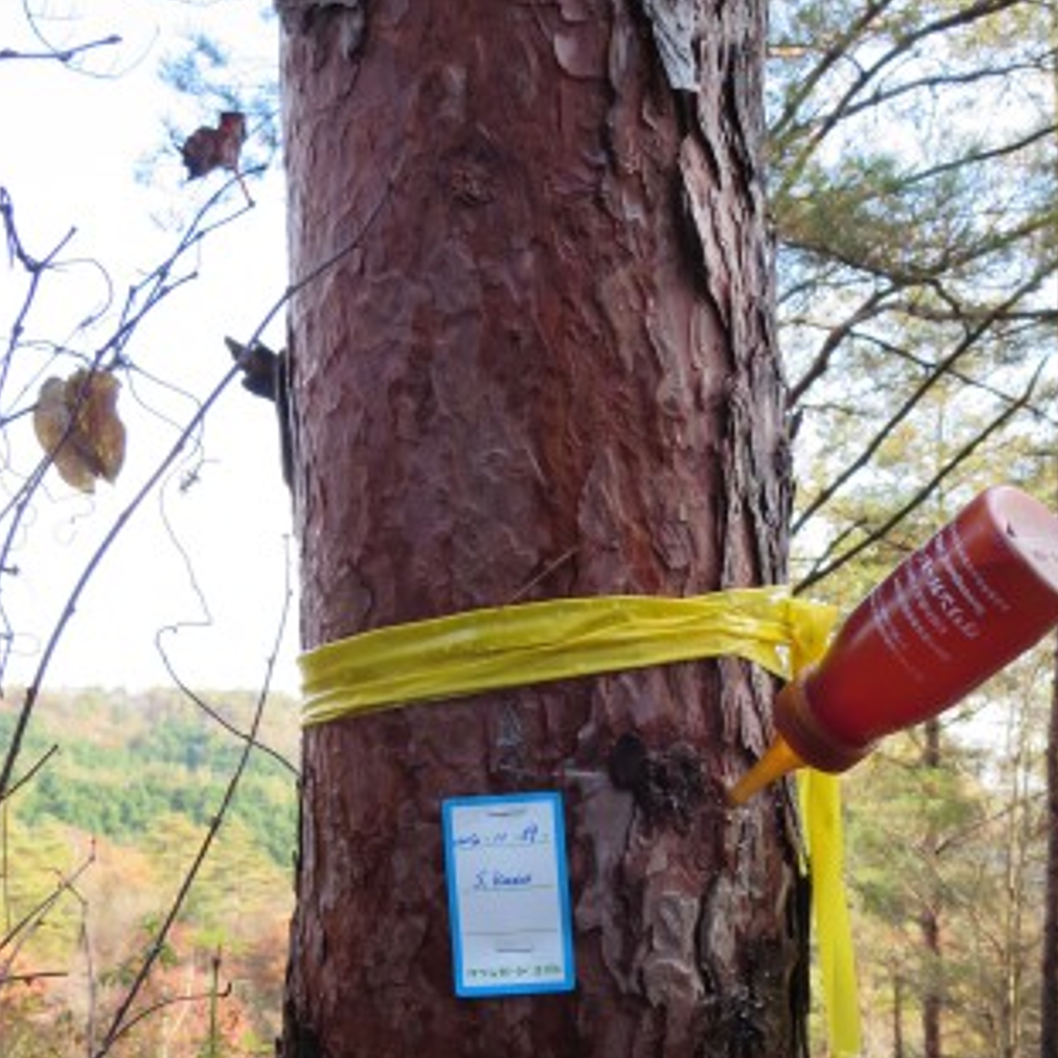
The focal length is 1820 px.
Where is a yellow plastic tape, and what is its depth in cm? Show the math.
Position in the image: (593, 654)
Opposite edges: (314, 648), (838, 797)
Size in the image = sqrt((838 - 314)^2 + (797 - 648)^2) = 545 px
Real size: about 26.9 cm
Depth = focal length * real size / size in the image = 1820 * 26.9 / 545 = 89.8 cm
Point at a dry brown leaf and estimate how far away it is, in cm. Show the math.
Position in the image: (83, 426)
Opposite edges: (76, 372), (90, 491)
Size in the image = sqrt((90 - 76)^2 + (491 - 372)^2) = 120 px
Real size: about 7.0 cm
Depth = focal length * real size / size in the image = 1820 * 7.0 / 120 = 106.2 cm
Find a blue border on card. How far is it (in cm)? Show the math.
Position in the image: (563, 893)
Opposite edges: (501, 797), (518, 995)
Size in the image = sqrt((518 - 501)^2 + (995 - 797)^2) = 199 px
Real size: about 9.6 cm
Depth = focal length * real size / size in the image = 1820 * 9.6 / 199 = 87.8 cm
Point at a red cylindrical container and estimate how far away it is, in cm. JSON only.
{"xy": [930, 634], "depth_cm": 83.3}
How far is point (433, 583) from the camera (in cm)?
90.1
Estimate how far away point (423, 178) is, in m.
0.914
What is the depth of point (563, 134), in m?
0.913
